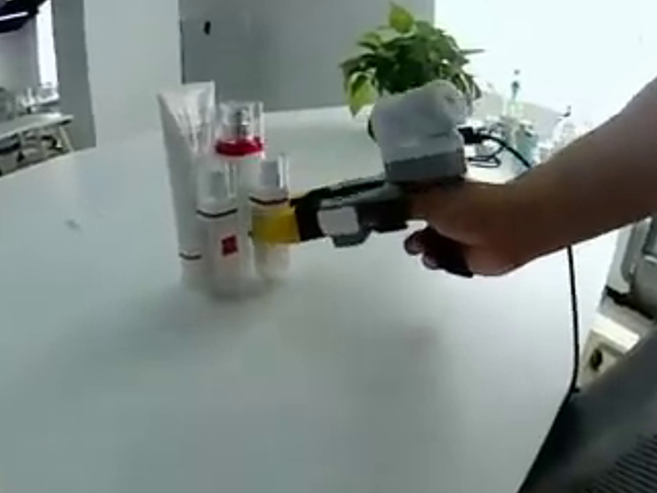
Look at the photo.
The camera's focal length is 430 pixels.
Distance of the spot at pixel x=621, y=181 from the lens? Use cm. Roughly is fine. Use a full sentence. Looking through the camera, the spot at pixel x=621, y=181 is about 25 cm away.
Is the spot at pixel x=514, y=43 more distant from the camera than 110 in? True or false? False
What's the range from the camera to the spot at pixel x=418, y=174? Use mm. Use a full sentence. From where the picture was taken, the spot at pixel x=418, y=174 is about 319 mm away.
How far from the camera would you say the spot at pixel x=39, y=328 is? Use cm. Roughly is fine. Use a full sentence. The spot at pixel x=39, y=328 has a depth from the camera of 31 cm.
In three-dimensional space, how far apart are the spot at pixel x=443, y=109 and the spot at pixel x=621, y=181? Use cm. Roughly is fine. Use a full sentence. Taking depth into account, the spot at pixel x=443, y=109 and the spot at pixel x=621, y=181 are 14 cm apart.
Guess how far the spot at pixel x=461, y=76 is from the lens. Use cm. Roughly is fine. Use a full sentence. From the lens, the spot at pixel x=461, y=76 is about 105 cm away.
